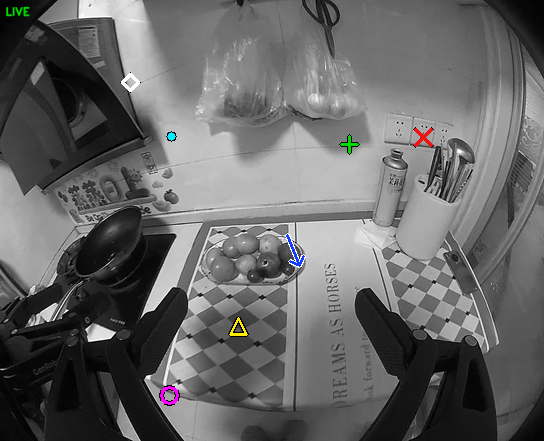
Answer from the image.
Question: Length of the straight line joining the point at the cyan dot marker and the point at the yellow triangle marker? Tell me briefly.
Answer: roughly 54.8 cm

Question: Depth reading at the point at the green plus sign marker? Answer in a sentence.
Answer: The point at the green plus sign marker sits about 52.3 cm away.

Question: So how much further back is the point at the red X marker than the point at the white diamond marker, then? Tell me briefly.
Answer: 7.5 cm, approximately.

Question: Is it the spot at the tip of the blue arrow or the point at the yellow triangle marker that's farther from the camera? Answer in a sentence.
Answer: My answer is the spot at the tip of the blue arrow.

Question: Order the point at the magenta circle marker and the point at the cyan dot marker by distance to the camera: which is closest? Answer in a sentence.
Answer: The nearer one is the point at the magenta circle marker.

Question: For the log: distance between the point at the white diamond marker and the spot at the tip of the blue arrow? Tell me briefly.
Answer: Looks like 71.1 cm.

